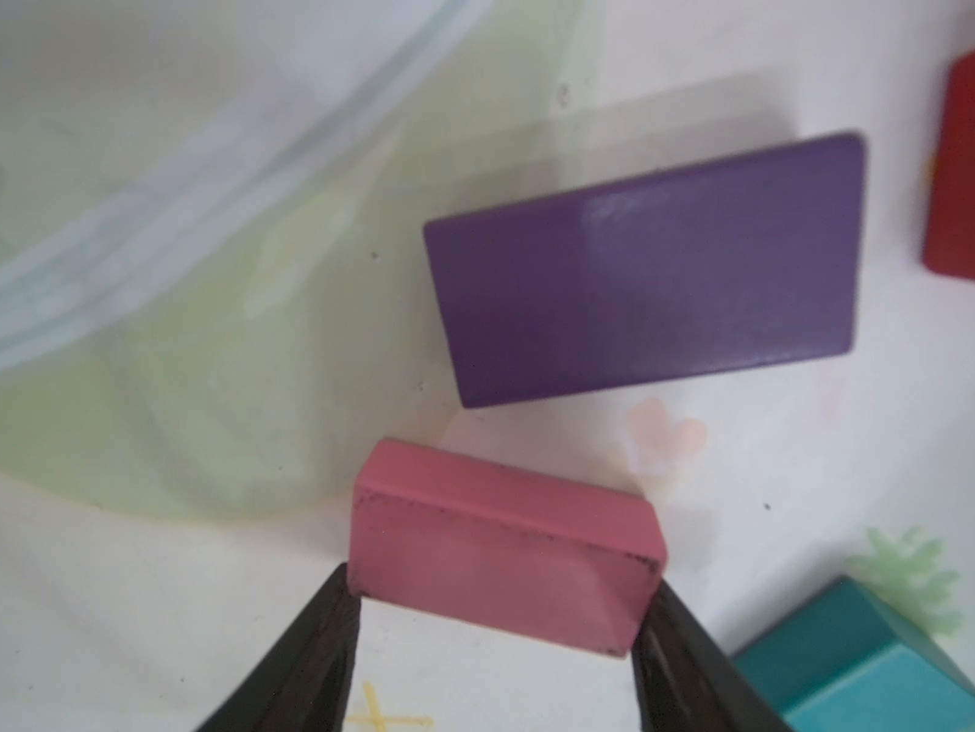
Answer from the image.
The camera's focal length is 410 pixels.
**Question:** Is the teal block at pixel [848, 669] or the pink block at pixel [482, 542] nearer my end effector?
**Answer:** the pink block

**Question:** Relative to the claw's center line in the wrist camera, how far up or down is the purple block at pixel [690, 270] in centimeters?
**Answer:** up 7.1 cm

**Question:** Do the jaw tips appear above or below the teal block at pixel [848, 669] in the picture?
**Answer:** above

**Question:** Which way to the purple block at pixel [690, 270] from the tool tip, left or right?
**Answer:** right

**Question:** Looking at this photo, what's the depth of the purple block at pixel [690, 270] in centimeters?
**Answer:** roughly 6.0 cm

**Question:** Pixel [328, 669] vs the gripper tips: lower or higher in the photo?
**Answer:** lower

